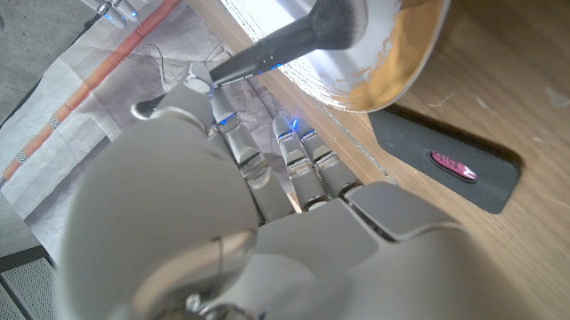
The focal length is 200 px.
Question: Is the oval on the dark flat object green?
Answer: No, it's pink.

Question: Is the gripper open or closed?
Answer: The robot hand is partly closed, with its thumb and a finger pinching the brush handle.

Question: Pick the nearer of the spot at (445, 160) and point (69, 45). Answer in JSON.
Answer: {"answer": "spot at (445, 160)"}

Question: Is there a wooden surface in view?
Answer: Yes, there is a wood-grain surface on the right.

